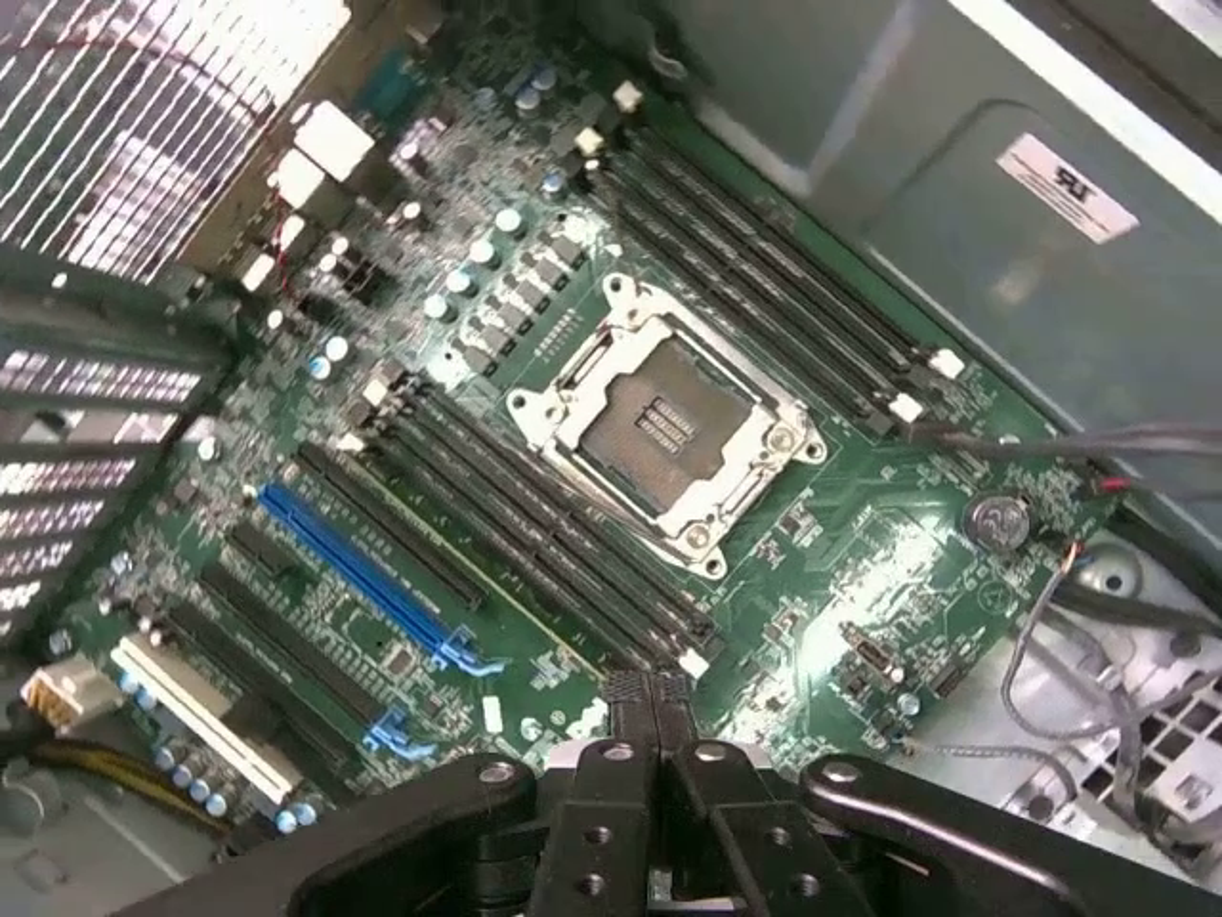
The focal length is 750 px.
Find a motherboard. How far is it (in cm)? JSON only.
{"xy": [566, 411], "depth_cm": 28.0}
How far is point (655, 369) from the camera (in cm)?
27.8
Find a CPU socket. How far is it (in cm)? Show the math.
Location: (659, 421)
Endpoints: (577, 353), (753, 500)
Apparent span = √((753 - 577)² + (500 - 353)²) = 229 px
Actual span ≈ 8.5 cm
Depth = focal length × actual span / apparent span = 750 × 8.5 / 229 = 27.8 cm
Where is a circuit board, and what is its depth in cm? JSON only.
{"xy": [854, 602], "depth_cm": 27.9}
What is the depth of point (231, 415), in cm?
29.4
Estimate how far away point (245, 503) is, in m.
0.29
